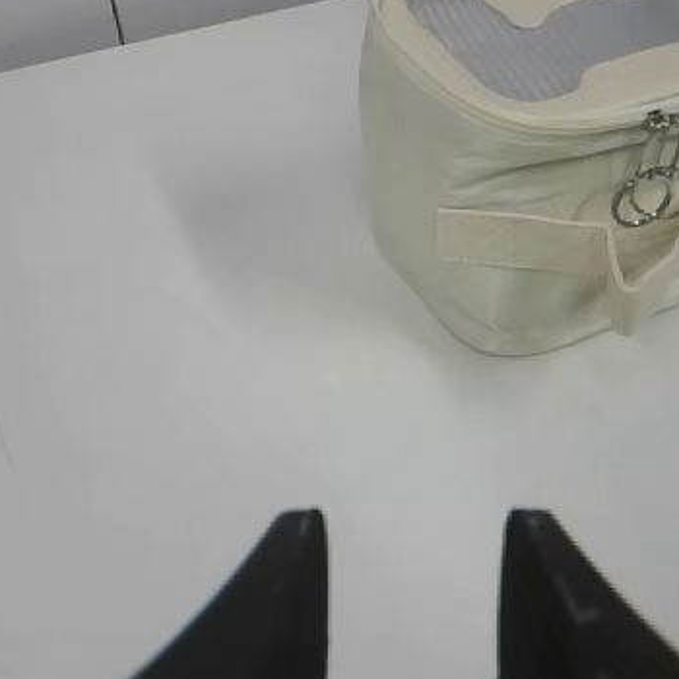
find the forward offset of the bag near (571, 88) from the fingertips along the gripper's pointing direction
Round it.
approximately 30 cm

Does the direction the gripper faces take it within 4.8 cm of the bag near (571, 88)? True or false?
false

